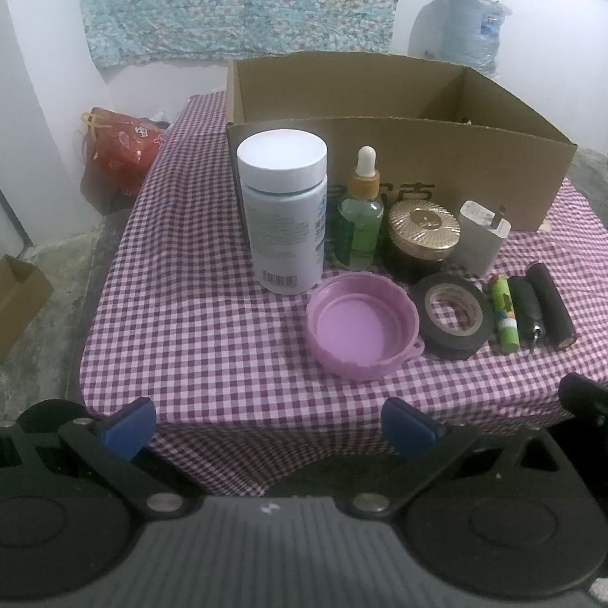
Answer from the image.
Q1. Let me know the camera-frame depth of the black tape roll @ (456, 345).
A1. approximately 20.6 cm

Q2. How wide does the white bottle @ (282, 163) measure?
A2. approximately 4.8 cm

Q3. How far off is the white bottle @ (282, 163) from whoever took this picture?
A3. approximately 17.0 cm

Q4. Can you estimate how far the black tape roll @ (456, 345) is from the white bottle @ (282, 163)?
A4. approximately 15.6 cm

